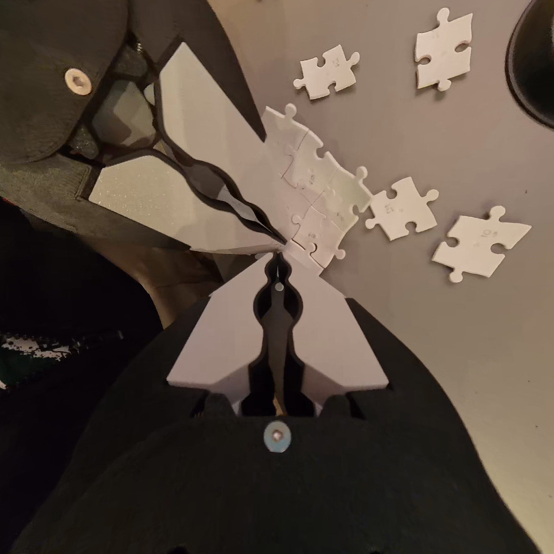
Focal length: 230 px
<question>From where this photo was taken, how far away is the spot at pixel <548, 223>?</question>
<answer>Roughly 4.3 inches</answer>
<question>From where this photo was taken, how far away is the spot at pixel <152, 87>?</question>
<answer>Roughly 3.4 inches</answer>
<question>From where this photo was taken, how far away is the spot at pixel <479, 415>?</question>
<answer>Roughly 4.6 inches</answer>
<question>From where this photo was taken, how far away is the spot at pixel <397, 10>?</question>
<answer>Roughly 5.3 inches</answer>
